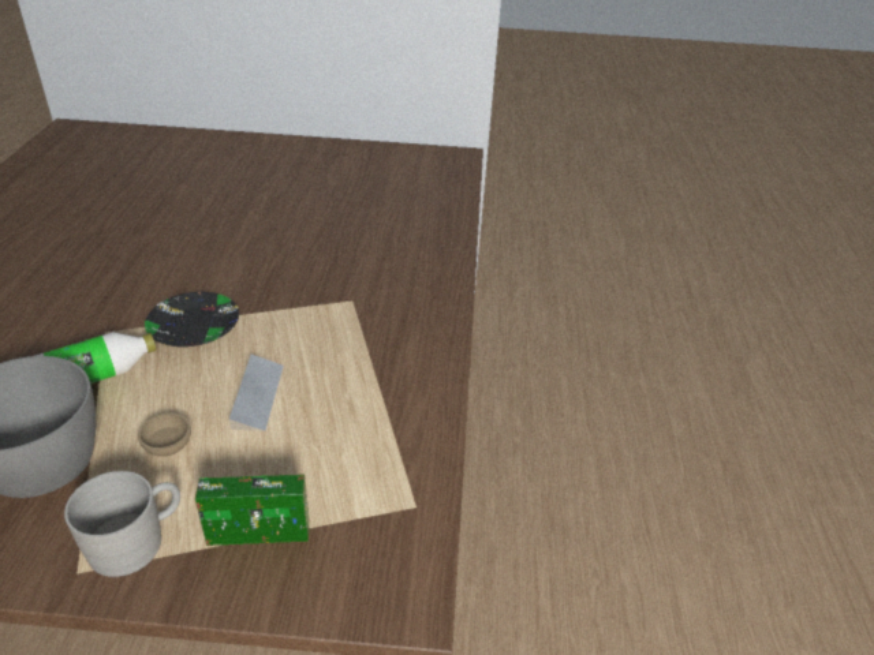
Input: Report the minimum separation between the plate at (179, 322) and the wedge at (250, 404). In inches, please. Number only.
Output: 2.9
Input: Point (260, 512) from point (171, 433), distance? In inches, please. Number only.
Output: 9.9
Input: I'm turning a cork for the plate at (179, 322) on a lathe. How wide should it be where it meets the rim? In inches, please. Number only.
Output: 5.8
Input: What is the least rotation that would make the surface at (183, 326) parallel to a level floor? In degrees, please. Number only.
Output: 0
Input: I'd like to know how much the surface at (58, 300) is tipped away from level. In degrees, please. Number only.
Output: 0
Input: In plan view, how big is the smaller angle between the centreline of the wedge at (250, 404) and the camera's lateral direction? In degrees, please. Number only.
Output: 89
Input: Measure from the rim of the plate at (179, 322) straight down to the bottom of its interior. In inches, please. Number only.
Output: 0.5
